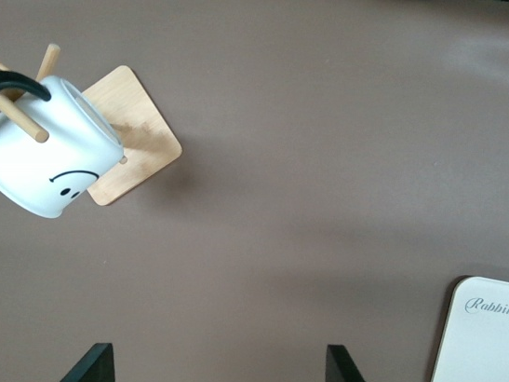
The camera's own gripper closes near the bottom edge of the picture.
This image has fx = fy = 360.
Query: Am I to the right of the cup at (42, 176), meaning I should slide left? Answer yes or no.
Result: Yes.
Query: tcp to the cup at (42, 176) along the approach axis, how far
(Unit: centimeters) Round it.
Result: 13 cm.
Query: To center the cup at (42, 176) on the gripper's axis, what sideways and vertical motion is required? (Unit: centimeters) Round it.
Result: Left: 15 cm and up: 9 cm.
